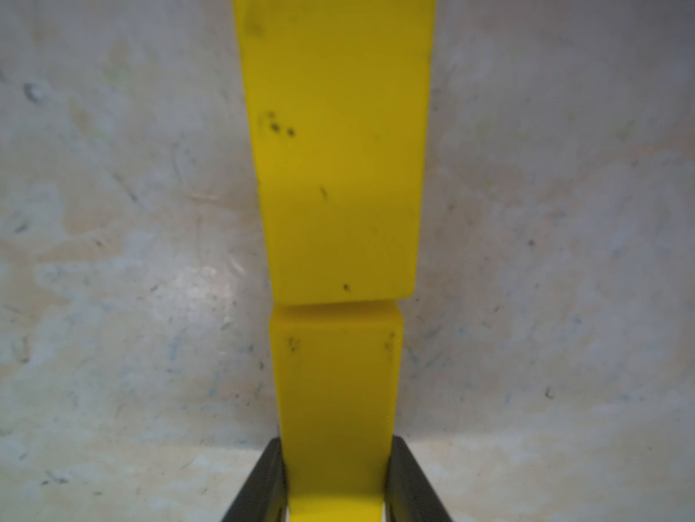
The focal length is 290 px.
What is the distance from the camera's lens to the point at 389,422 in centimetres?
7.1

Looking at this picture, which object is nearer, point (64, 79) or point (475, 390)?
point (64, 79)

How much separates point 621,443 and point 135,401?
162mm

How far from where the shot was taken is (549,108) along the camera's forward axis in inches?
2.42

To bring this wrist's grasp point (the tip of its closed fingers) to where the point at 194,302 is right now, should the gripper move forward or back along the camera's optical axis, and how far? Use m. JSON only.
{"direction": "back", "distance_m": 0.023}

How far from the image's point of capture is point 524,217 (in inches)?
2.75

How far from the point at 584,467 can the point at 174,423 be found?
14.4cm

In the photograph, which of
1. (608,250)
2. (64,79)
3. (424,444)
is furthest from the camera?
(424,444)

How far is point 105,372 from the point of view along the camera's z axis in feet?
0.251

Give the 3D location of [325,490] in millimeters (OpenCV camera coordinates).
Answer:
(-6, 58, 78)

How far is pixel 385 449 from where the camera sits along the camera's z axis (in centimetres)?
7.4

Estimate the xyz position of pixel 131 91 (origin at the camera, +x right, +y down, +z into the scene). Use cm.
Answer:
(-4.0, -2.9, 5.4)

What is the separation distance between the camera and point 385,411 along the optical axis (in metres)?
0.069

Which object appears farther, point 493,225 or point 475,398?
point 475,398

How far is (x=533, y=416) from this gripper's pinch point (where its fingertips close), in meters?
0.063

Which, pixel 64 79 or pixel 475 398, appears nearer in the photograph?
pixel 64 79

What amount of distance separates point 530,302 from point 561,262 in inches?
0.47

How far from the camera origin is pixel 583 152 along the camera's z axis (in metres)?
0.065

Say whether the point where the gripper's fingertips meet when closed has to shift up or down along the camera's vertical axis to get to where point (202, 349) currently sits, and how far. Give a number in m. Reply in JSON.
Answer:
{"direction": "up", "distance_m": 0.031}

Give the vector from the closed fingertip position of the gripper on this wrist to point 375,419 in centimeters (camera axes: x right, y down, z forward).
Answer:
(0.9, -1.7, -2.4)

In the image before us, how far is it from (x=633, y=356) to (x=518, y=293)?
0.047 m

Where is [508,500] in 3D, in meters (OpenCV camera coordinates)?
(0.062, 0.087, 0.113)

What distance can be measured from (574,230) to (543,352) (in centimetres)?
3.5

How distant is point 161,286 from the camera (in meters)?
0.069

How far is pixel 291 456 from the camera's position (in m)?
0.072

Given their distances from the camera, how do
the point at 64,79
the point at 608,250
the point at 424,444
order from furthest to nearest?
the point at 424,444
the point at 608,250
the point at 64,79
